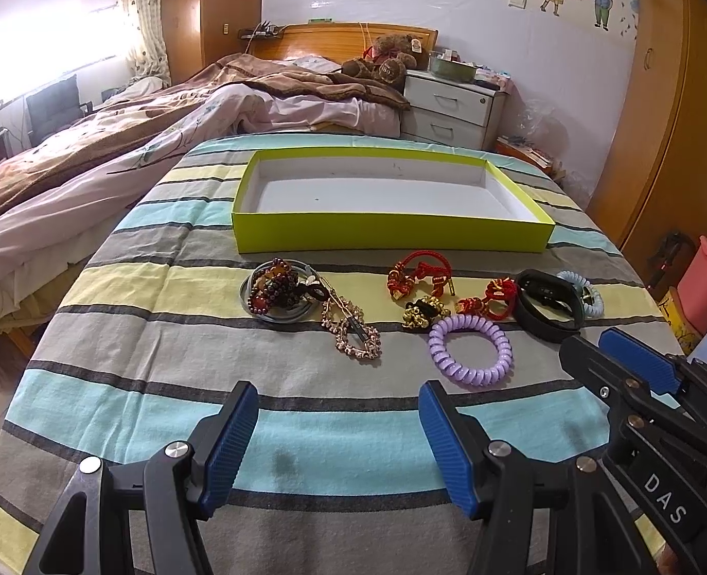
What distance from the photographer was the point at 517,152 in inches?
50.11

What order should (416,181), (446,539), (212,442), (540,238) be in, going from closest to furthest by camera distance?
(212,442) < (446,539) < (540,238) < (416,181)

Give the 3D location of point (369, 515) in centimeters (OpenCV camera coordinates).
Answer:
(0.8, 9.6, 10.9)

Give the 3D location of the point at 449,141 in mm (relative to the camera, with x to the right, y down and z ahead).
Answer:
(422, -641, 1235)

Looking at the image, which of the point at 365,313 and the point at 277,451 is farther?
the point at 365,313

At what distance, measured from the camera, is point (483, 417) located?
5.81 inches

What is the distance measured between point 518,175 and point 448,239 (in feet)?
0.947

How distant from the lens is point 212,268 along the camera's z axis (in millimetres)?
210

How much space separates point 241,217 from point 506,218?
263 millimetres

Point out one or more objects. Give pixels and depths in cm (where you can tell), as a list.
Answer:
- empty lime-green box (391, 238): 23.6 cm
- wooden wardrobe (679, 124)
- white nightstand (453, 103): 111.4 cm
- grey ring (287, 318)
- table (293, 433): 13.5 cm
- purple coil band (471, 350)

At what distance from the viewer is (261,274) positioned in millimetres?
203

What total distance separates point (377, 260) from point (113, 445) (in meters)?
0.210

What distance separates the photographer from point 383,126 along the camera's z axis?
118.6 centimetres

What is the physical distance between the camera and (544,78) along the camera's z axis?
1.118m

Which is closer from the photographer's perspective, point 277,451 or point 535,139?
point 277,451

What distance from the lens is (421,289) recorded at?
0.713 ft

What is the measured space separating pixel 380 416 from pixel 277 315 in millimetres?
85

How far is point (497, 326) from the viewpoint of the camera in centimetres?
18.6
